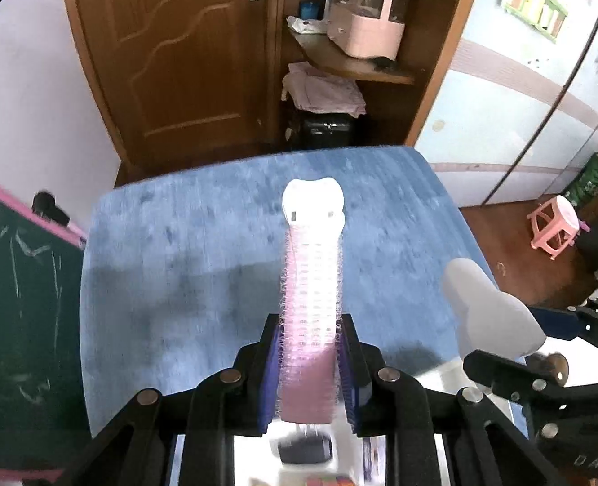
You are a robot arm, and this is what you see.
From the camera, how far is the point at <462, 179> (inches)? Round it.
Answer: 42 inches
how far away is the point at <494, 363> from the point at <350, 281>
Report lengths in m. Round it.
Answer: 0.27 metres
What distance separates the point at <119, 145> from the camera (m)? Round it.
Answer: 1.16 metres
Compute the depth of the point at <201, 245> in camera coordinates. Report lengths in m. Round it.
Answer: 0.37 metres
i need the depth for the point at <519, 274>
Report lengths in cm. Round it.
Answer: 113 centimetres
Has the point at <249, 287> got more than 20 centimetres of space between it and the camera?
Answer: yes
